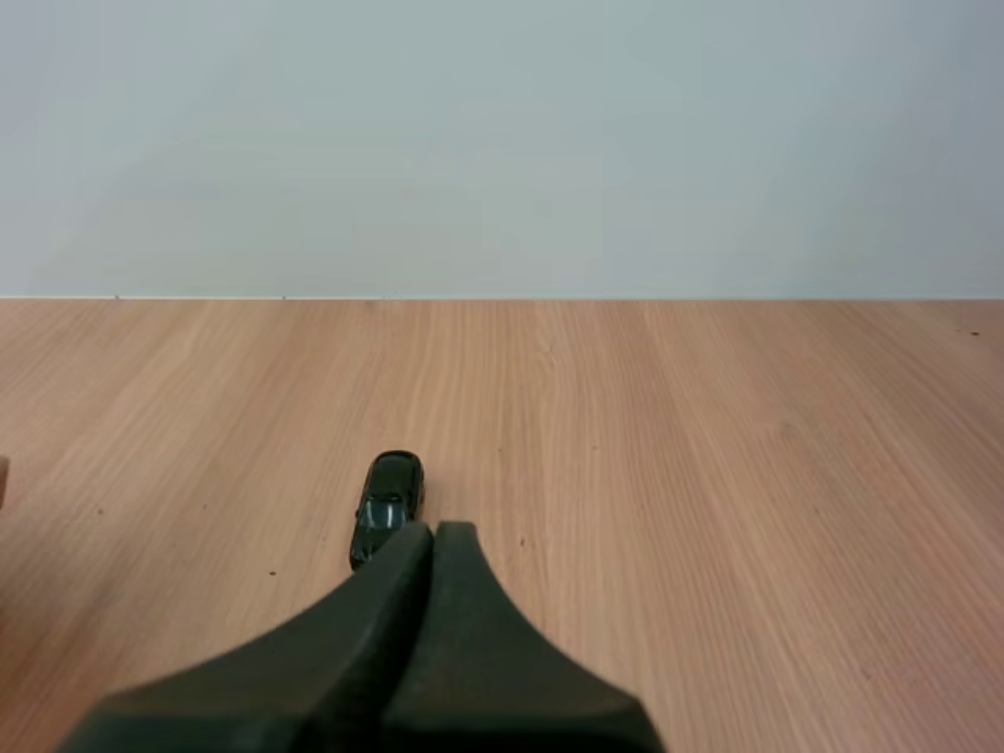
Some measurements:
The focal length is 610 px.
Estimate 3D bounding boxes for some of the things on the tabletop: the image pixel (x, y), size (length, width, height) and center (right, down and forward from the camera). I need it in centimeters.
black toy car: [392, 494]; [5.7, 2.7, 2.2]; [-5.1, 6.5, 28.4] cm

